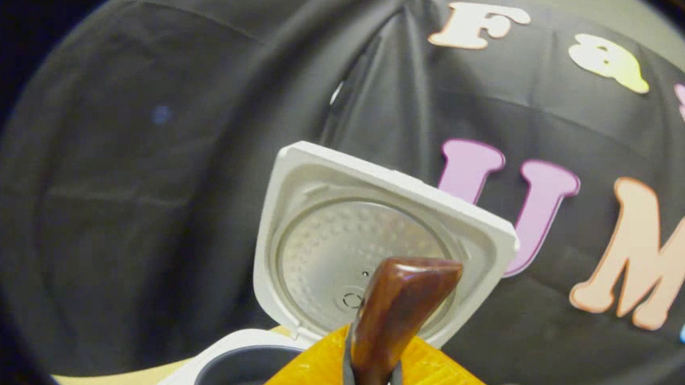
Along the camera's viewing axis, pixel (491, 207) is 39.5 centimetres out.
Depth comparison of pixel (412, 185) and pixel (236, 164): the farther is pixel (236, 164).
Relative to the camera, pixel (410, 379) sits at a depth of 7.3 centimetres.
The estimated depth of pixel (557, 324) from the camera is 29.9 centimetres.
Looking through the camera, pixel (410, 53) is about 50.2 centimetres away.
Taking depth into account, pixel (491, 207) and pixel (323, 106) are 44.7 centimetres apart.
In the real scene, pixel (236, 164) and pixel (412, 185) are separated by 46.5 centimetres, point to point.
